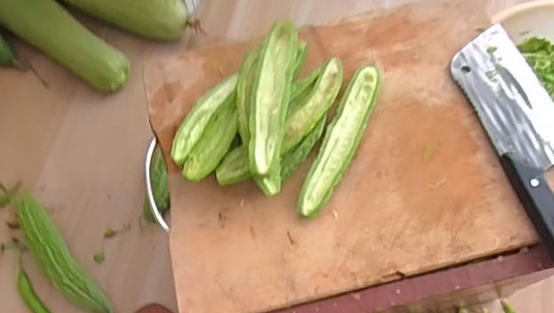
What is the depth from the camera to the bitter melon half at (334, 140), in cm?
51.6
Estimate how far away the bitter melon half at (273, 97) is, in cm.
49.8
